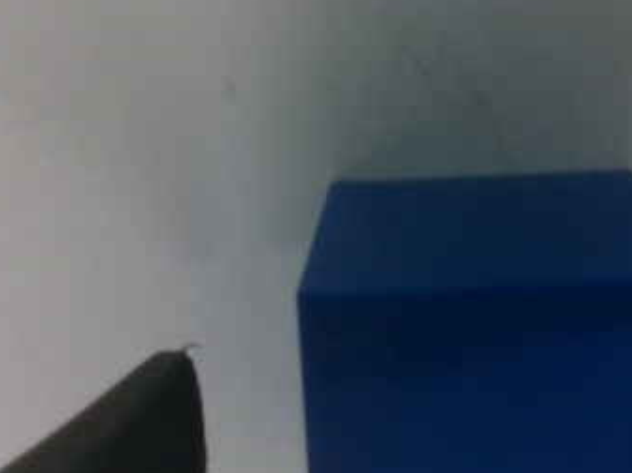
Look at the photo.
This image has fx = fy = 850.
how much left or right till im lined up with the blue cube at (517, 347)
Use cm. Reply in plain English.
Best guess: 0.6 cm right.

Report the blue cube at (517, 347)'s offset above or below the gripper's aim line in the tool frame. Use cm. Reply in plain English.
I'd say 1.9 cm up.

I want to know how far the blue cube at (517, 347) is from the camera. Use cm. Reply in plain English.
Roughly 9.9 cm from the viewpoint.

